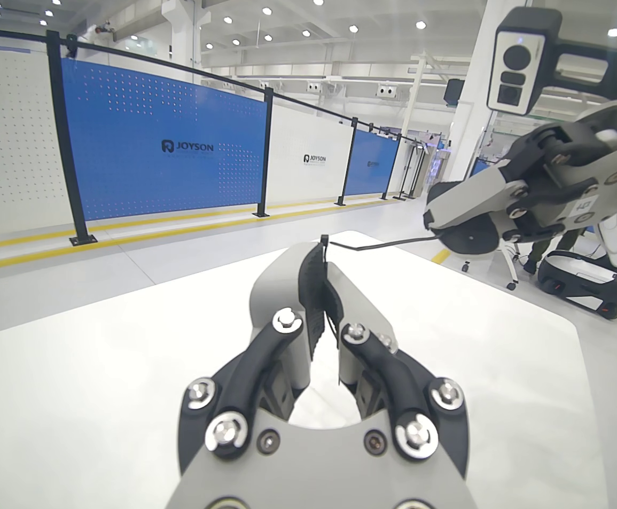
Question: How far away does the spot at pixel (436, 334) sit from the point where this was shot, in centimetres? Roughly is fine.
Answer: 40 cm

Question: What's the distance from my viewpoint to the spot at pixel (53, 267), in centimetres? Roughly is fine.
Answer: 148 cm

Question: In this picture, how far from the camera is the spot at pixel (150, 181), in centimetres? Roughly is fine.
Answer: 187 cm

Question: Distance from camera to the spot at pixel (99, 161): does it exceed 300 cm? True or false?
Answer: false

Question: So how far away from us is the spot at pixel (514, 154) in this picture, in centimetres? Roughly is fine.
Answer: 13 cm

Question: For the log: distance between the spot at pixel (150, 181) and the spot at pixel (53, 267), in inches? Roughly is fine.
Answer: 31 in

